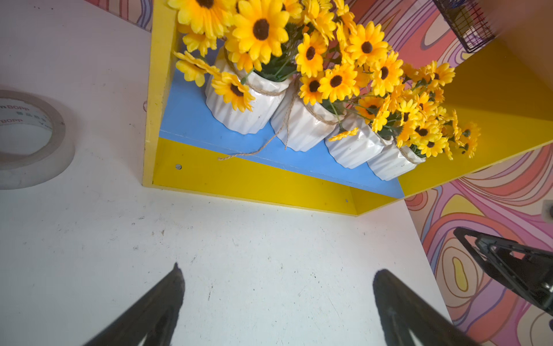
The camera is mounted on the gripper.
- wrist cam: the blue board at [191, 126] above or below the jaws' center line, how far
Round it.
- 3cm up in the tool frame.
- Give the horizontal offset in the image from the fingertips to the blue board at [191, 126]. Round it.
- About 10cm to the left.
- How far is the blue board at [191, 126] beyond where the jaws currently end, along the gripper axis? Round it.
- About 16cm, forward only.
